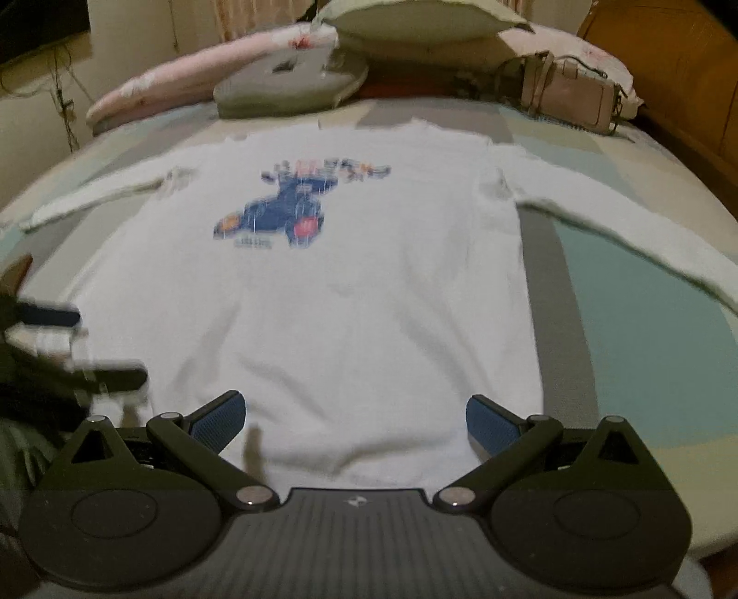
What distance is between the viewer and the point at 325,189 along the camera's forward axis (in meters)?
0.32

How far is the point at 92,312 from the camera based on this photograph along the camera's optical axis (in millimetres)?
228

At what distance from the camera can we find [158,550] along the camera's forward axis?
3.8cm

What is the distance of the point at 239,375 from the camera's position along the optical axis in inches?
7.06

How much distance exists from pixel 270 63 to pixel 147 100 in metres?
0.61

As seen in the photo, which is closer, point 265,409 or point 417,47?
point 265,409

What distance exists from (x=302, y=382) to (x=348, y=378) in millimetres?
24

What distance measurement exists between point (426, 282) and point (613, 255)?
180mm

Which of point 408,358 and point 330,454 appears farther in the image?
point 408,358

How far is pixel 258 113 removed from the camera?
0.57m

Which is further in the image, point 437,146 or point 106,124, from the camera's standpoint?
point 106,124

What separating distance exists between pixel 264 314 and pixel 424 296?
0.10m

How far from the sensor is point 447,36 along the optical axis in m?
0.53

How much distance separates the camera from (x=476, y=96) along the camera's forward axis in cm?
58.4

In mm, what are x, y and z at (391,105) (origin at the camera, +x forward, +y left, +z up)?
(560, -67, 401)

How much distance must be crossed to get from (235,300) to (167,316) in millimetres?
53

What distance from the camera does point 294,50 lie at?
65.1cm

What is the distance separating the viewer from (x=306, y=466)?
0.14 meters

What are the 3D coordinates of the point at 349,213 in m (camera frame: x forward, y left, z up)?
(0.282, 0.006, 0.088)

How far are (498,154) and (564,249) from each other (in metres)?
0.19

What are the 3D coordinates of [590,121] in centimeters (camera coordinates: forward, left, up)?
(48.6, -47.3, 39.3)

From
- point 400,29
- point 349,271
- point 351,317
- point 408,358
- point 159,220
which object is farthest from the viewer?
point 400,29

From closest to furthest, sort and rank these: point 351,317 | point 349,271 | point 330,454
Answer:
point 330,454
point 351,317
point 349,271
